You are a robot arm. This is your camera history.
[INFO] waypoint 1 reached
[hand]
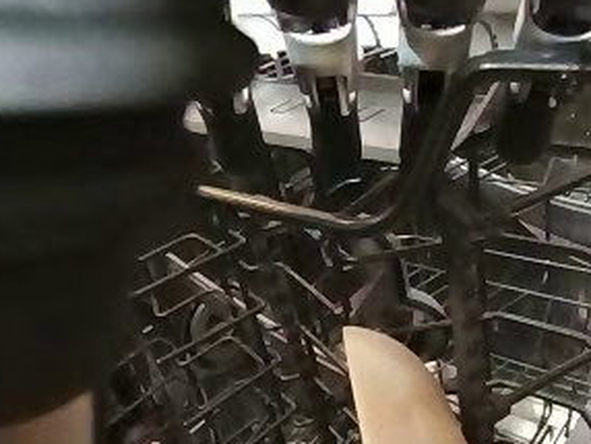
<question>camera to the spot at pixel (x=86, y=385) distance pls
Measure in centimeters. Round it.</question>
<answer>7 centimetres.</answer>
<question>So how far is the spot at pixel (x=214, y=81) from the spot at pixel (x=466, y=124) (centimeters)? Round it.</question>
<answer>10 centimetres.</answer>
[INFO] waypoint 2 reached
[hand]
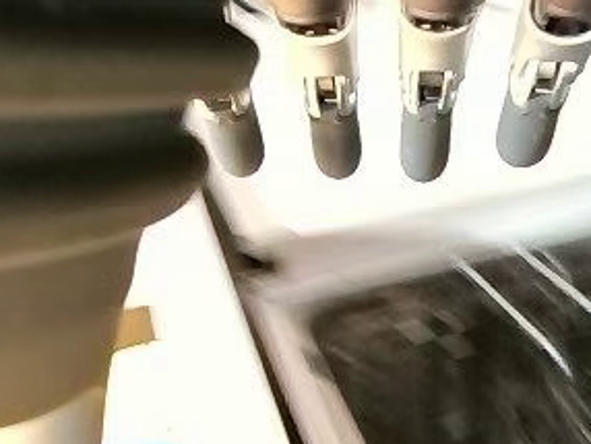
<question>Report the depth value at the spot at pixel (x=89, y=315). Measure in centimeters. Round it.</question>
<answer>7 centimetres.</answer>
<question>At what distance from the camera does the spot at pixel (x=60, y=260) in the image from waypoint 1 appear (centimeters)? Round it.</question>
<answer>6 centimetres.</answer>
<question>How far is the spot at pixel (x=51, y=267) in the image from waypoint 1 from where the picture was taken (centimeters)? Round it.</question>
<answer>6 centimetres.</answer>
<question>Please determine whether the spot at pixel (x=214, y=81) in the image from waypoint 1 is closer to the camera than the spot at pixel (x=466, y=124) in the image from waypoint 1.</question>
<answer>Yes.</answer>
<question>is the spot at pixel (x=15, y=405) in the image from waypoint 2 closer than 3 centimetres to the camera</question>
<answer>No.</answer>
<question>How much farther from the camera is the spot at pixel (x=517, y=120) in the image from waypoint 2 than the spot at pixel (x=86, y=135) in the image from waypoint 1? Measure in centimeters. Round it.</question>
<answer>11 centimetres.</answer>
